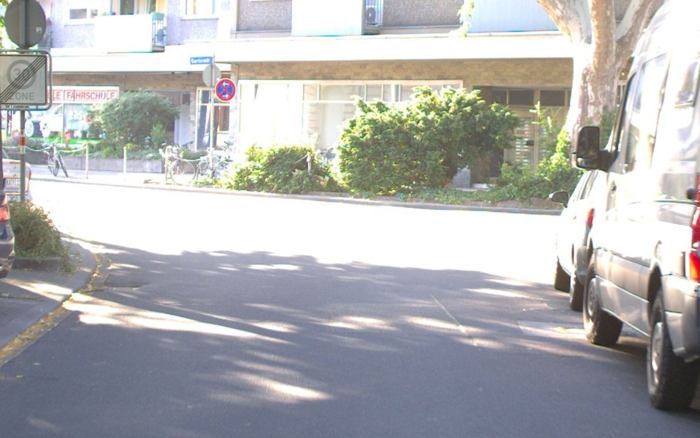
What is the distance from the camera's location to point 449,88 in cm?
4459

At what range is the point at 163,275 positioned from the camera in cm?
2082

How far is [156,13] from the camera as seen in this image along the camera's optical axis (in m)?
71.4

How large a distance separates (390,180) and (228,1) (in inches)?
1096

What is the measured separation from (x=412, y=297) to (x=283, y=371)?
637 centimetres

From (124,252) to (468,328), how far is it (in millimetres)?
9331

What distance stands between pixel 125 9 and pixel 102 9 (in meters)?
3.60

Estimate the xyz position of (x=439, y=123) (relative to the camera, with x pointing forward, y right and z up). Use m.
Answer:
(41.89, 1.96, 2.08)

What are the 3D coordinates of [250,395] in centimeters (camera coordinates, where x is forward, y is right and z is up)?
(1149, -59, -105)

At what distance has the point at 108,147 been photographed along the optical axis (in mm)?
65454

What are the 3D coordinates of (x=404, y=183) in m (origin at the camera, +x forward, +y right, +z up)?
(43.21, 1.24, 0.78)

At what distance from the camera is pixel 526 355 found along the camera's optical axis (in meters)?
13.9

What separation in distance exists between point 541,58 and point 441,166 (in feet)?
29.8

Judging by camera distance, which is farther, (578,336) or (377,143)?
(377,143)

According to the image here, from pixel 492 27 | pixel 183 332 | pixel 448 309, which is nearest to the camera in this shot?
pixel 183 332

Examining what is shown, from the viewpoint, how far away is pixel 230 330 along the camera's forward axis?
15218 mm

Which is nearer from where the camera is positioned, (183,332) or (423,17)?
(183,332)

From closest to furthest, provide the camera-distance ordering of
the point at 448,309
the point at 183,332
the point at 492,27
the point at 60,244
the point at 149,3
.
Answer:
the point at 183,332
the point at 448,309
the point at 60,244
the point at 492,27
the point at 149,3

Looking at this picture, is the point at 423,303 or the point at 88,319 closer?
the point at 88,319

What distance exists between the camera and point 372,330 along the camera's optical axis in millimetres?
15460

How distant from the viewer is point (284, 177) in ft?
152

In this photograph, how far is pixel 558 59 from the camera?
5027 centimetres

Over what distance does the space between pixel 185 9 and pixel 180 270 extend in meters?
50.4
